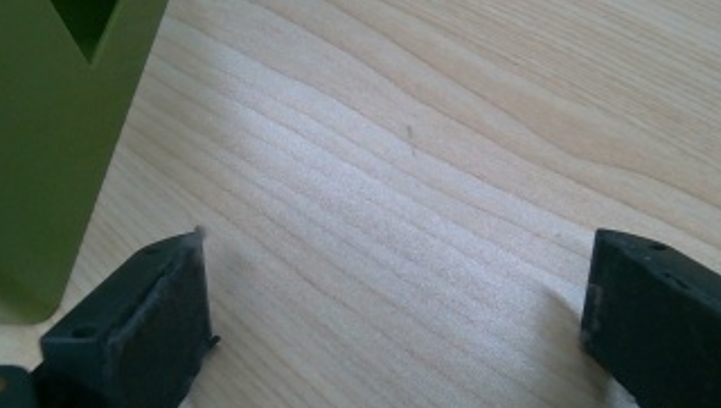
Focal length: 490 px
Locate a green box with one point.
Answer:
(1,131)
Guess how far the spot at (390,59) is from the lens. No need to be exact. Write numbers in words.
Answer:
Eighteen centimetres
